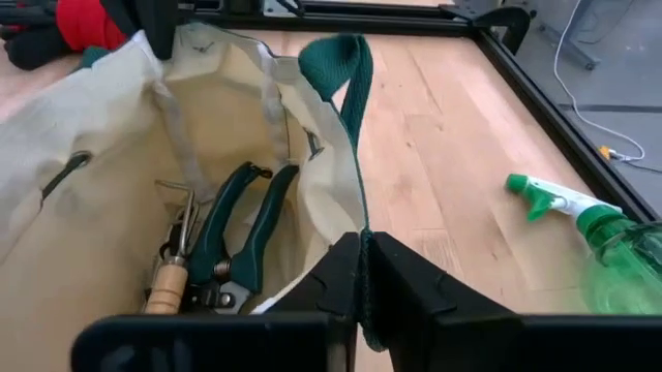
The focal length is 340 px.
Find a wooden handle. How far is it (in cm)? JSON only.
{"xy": [163, 301], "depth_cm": 17.6}
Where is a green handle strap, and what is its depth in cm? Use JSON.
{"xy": [336, 57], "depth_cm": 14.6}
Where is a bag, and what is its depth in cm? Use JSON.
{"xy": [143, 120], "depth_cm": 18.2}
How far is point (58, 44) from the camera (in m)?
0.392
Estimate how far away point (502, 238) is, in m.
0.275
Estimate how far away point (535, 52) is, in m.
2.489
